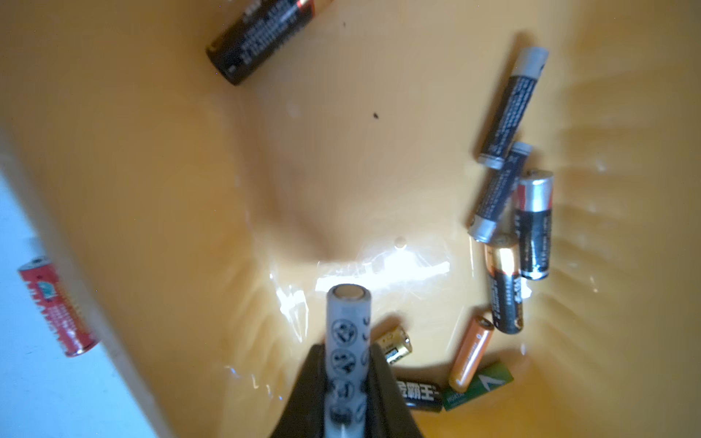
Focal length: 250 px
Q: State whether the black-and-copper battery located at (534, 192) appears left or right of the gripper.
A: Right.
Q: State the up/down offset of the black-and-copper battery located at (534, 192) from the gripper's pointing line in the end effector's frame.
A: Up by 0.049 meters.
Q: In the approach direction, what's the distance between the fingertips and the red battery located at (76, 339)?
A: 0.019 meters.
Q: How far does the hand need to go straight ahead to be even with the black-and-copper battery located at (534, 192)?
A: 0.034 meters.
